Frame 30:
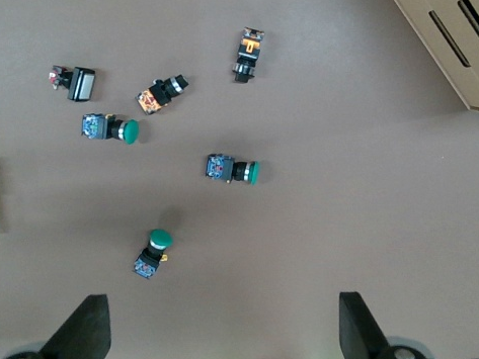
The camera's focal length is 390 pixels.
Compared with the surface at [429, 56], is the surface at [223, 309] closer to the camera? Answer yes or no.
No
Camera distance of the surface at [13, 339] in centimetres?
74.1 cm
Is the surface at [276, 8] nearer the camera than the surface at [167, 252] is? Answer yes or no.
Yes
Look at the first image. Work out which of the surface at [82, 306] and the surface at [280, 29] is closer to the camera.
The surface at [82, 306]
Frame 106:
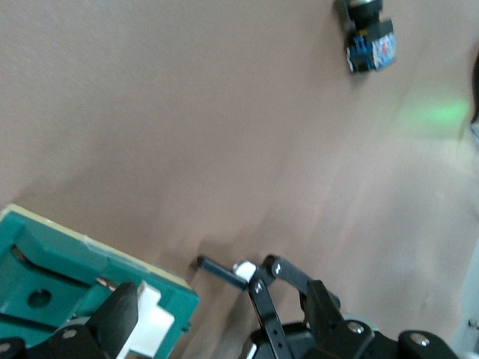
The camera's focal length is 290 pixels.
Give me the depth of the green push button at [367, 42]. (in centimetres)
26.1 cm
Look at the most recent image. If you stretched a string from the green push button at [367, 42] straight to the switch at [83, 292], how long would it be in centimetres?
28.8 cm
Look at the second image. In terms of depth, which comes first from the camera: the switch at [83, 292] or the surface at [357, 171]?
The switch at [83, 292]
